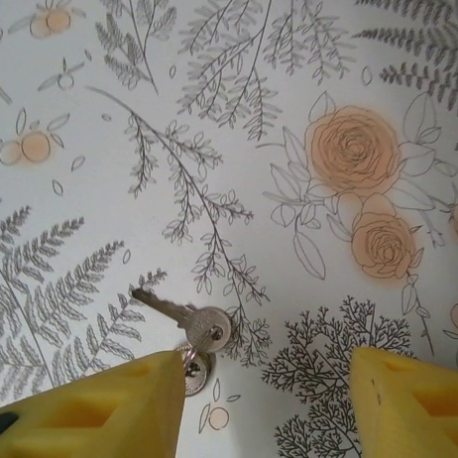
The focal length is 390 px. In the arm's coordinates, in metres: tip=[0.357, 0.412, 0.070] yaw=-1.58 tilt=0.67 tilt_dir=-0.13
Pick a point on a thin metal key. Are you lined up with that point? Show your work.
Thin metal key: pixel (210, 323)
Going straight down, the gripper lands at: (252, 347)
Offset right in the picture ≈ -0.015 m
Offset up in the picture ≈ 0.009 m
Picture right, in the arm's axes = (cos(yaw), sin(yaw)) = (cos(-1.58), sin(-1.58)) = (-0.009, -1.000)
Picture up, in the arm's axes = (-sin(yaw), cos(yaw)) = (1.000, -0.009)
Move = offset right × picture right + offset up × picture up = -0.015 × (-0.009, -1.000) + 0.009 × (1.000, -0.009) = (0.009, 0.015) m
Target = tip + move = (0.357, 0.412) + (0.009, 0.015) = (0.366, 0.427) m
Length of the move = √(0.009² + 0.015²) = 0.017 m
Lined up (within 0.02 m)? 0.017 < 0.02, so yes
